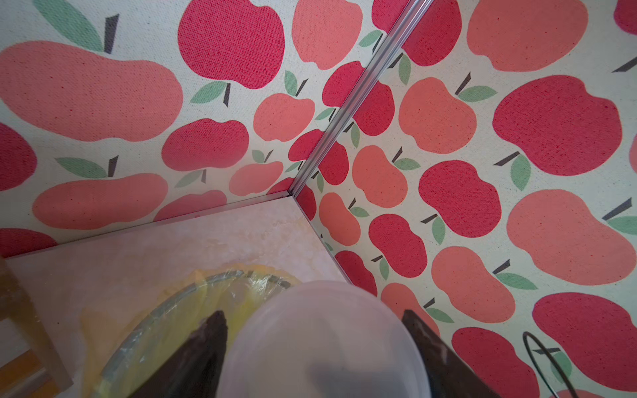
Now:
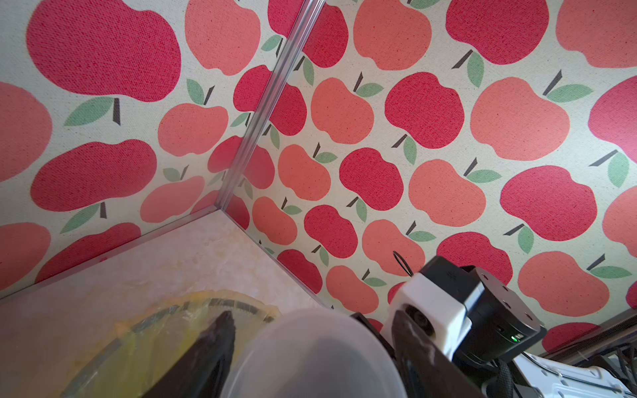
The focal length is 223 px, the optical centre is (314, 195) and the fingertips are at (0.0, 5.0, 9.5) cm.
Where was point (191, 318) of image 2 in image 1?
[251, 287]
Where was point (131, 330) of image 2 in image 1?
[205, 280]
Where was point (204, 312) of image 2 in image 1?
[263, 286]
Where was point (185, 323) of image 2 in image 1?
[246, 289]
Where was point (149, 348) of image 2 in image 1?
[215, 300]
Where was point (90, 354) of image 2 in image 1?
[174, 288]
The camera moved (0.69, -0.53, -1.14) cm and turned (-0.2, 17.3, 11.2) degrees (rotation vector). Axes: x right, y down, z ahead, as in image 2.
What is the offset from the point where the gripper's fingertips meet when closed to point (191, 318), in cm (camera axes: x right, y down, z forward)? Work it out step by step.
Same point in image 1: (251, 287)
Lens distortion: small
Without the rotation = (251, 287) rotated by (0.2, -17.3, -11.2) degrees = (193, 317)
Shift in x = 193 - 191 = 2 px, too small to triangulate
Estimated depth ~ 23.0 cm
Right of the camera ~ -12.7 cm
Down from the camera ~ 12.0 cm
From the fingertips = (right, down, depth) - fingertips = (-12.7, 12.0, 23.0) - (0.0, 5.0, 9.5) = (-12.7, 7.0, 13.5) cm
Would the fingertips close on that exact spot? no
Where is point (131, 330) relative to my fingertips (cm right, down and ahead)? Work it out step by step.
Same point in image 1: (205, 280)
Lens distortion: small
Without the rotation = (205, 280) rotated by (0.2, -17.3, -11.2) degrees = (130, 329)
Shift in x = 130 - 131 = -1 px, too small to triangulate
Estimated depth ~ 19.8 cm
Right of the camera ~ -16.3 cm
Down from the camera ~ 11.3 cm
From the fingertips = (right, down, depth) - fingertips = (-16.3, 11.3, 19.8) - (0.0, 5.0, 9.5) = (-16.3, 6.3, 10.3) cm
Would the fingertips close on that exact spot? no
